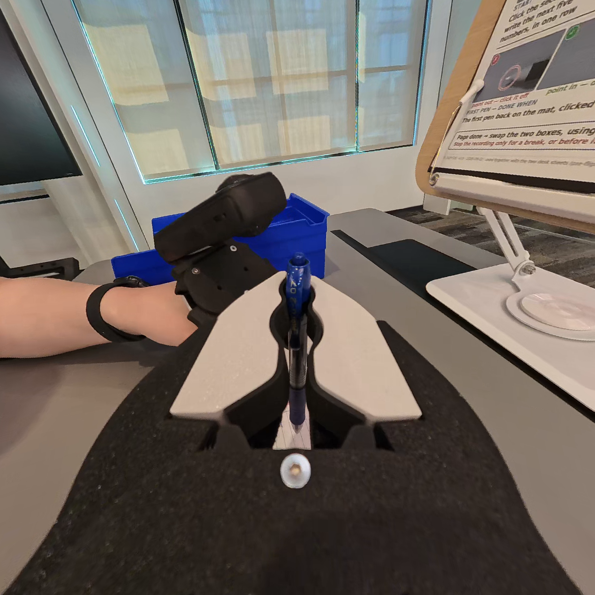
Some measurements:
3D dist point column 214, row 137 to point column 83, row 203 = 1.30 metres
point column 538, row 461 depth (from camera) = 0.16 metres
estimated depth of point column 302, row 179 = 2.73 metres
